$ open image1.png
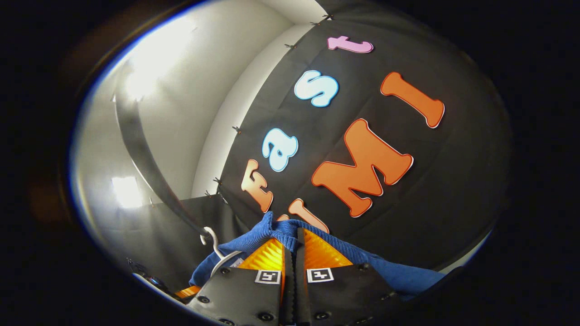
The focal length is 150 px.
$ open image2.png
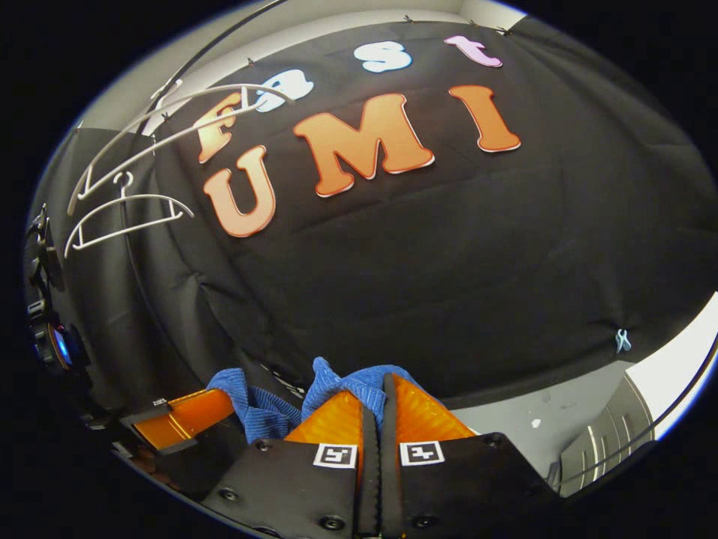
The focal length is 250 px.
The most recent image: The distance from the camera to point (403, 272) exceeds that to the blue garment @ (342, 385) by 62.3 cm.
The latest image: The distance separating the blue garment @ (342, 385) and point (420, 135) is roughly 74.4 cm.
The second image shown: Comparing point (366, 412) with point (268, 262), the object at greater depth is point (268, 262).
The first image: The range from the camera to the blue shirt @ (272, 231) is 12.2 cm.
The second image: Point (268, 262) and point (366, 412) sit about 78.9 cm from each other.
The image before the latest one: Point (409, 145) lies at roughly 41.5 cm from the camera.
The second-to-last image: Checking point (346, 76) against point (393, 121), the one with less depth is point (393, 121).
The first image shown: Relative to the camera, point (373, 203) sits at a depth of 51.1 cm.
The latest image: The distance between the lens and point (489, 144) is 56.5 cm.
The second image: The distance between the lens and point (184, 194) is 67.0 cm.
